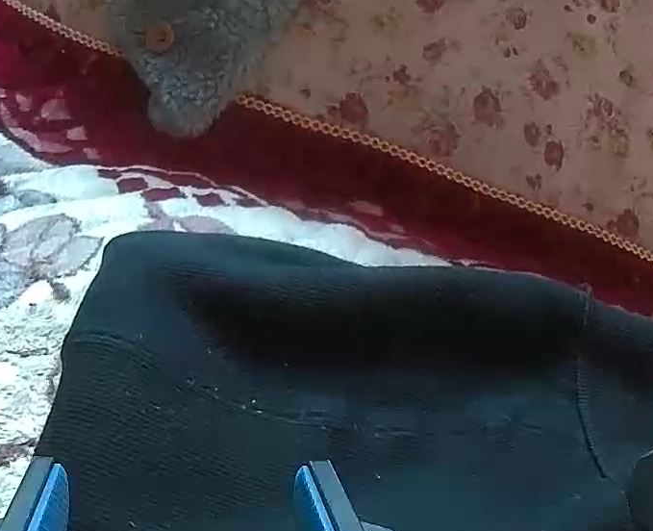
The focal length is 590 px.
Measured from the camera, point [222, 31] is 0.437 m away.
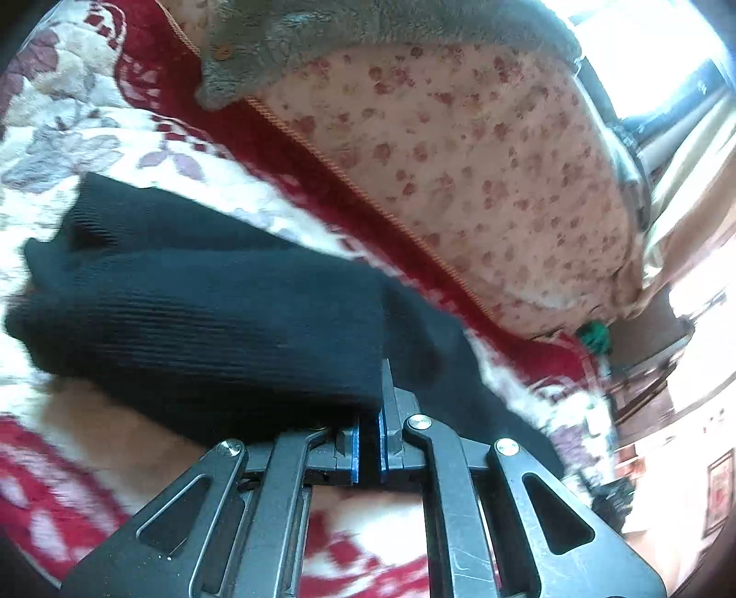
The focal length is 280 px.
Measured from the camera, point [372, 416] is 0.090 m away.
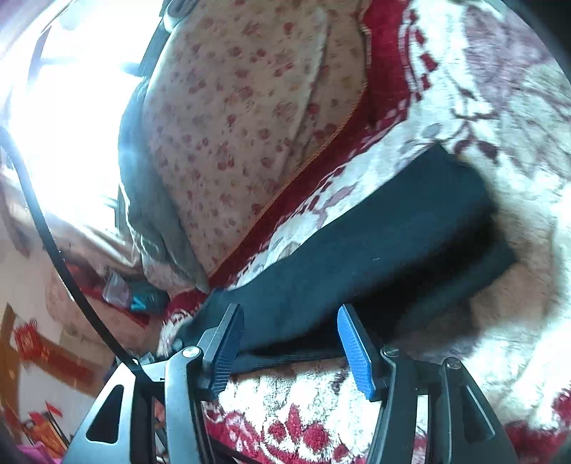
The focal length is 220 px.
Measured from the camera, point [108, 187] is 1.131 m away.
